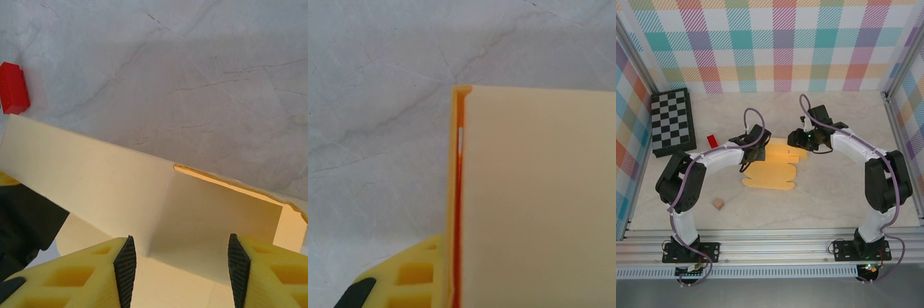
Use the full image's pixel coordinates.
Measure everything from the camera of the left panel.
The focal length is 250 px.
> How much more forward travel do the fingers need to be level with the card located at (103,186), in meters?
0.037
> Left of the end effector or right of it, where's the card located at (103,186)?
left
